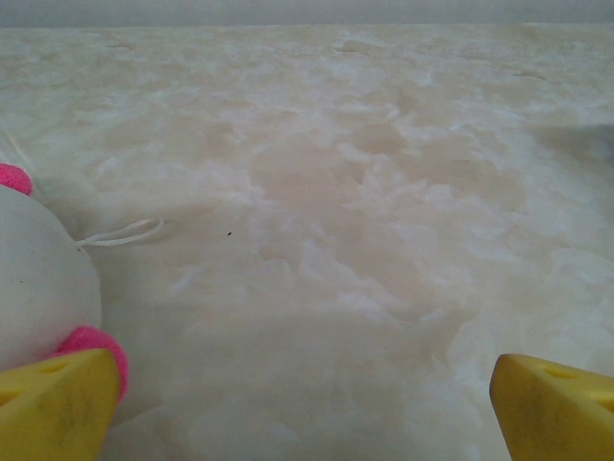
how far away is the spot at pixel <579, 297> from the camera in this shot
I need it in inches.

7 in

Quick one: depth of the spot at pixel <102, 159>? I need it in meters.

0.24 m

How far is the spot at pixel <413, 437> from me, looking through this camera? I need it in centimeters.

14 cm

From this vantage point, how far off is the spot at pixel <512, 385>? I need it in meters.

0.09 m

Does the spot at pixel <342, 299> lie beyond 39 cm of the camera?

no

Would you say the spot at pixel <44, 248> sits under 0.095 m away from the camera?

no

